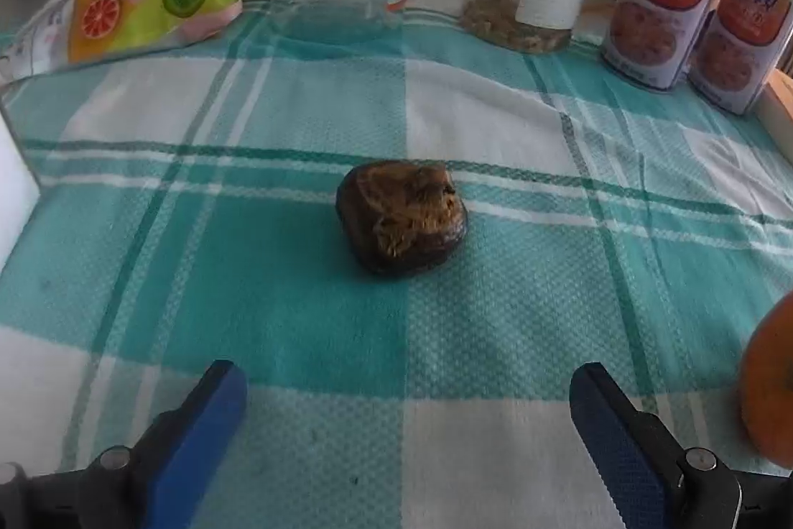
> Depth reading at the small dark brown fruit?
In camera coordinates, the small dark brown fruit has a depth of 13.2 cm.
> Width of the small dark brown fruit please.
The estimated width of the small dark brown fruit is 3.7 cm.
